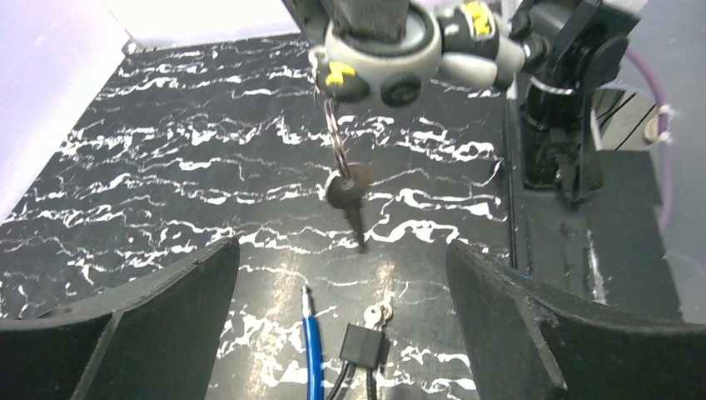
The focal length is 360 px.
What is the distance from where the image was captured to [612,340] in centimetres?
5.6

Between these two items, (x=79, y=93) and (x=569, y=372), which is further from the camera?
(x=79, y=93)

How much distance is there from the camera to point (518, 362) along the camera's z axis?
0.283 ft

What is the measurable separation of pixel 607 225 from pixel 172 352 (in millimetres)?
369

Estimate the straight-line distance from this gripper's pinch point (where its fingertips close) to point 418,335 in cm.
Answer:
20.4

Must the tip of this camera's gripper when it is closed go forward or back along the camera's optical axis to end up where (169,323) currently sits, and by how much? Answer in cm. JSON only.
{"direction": "back", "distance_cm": 5.8}

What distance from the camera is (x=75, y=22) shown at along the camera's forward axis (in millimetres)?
662

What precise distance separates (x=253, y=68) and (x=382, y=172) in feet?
1.060

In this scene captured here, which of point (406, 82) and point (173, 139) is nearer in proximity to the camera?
point (406, 82)

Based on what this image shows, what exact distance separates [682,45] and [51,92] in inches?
36.78

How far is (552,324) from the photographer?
0.236 ft

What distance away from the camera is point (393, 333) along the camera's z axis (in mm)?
321

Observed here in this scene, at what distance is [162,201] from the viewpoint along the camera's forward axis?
1.575ft

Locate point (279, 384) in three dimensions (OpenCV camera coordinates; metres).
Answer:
(-0.060, 0.162, 0.320)

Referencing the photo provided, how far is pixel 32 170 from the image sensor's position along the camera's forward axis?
0.586 metres

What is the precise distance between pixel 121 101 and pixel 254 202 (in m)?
0.402

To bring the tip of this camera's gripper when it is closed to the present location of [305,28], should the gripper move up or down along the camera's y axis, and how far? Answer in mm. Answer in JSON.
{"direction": "up", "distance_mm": 64}

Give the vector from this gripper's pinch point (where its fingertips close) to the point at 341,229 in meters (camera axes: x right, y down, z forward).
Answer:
(-0.003, 0.011, 0.241)

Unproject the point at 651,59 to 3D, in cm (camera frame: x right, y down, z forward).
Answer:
(35.7, -16.8, 41.7)

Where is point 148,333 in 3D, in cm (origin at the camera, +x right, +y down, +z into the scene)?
(-4.5, 3.0, 8.2)

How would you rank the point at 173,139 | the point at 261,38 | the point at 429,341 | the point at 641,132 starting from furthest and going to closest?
the point at 261,38 > the point at 173,139 > the point at 641,132 > the point at 429,341

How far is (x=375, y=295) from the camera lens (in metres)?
0.344

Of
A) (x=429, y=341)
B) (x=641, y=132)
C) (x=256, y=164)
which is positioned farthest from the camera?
(x=256, y=164)

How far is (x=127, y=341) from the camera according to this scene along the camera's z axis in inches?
2.91

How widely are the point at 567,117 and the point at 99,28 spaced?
0.838 meters

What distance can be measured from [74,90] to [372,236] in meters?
0.652

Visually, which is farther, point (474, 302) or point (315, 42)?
point (474, 302)
